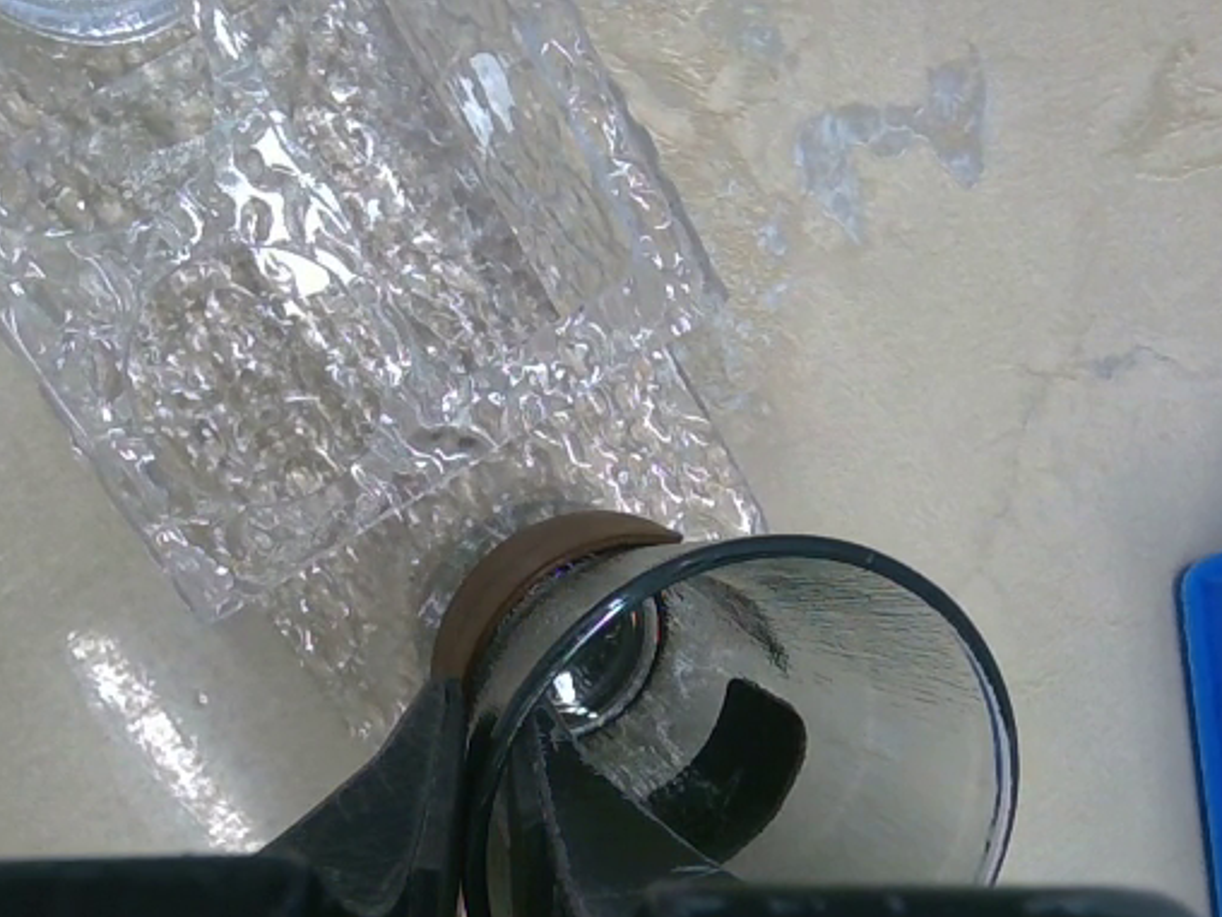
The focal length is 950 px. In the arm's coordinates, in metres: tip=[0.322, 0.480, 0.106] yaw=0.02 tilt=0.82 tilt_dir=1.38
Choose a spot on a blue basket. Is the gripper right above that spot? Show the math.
Blue basket: pixel (1213, 586)
Spot straight below the gripper: (419, 633)
Gap right in the picture ≈ 0.222 m
Gap up in the picture ≈ 0.009 m
Picture right, in the arm's axes = (cos(yaw), sin(yaw)) = (cos(0.02), sin(0.02)) = (1.000, 0.020)
Picture up, in the arm's axes = (-sin(yaw), cos(yaw)) = (-0.020, 1.000)
Move = gap right × picture right + gap up × picture up = 0.222 × (1.000, 0.020) + 0.009 × (-0.020, 1.000) = (0.222, 0.013) m
Target = tip + move = (0.322, 0.480) + (0.222, 0.013) = (0.544, 0.493) m
Length of the move = √(0.222² + 0.013²) = 0.222 m
Lined up (within 0.02 m)? 0.222 ≥ 0.02, so no
